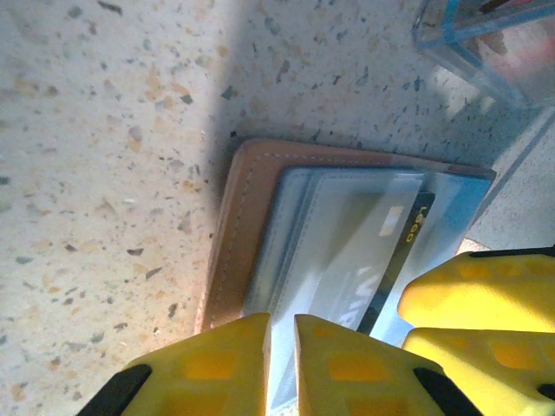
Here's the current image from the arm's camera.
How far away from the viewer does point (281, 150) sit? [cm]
7.9 cm
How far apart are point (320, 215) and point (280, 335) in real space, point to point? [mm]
44 mm
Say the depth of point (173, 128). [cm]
6.3 cm
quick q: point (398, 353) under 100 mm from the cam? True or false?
true
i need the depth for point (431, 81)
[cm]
10.9 cm
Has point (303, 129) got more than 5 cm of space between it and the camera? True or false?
true
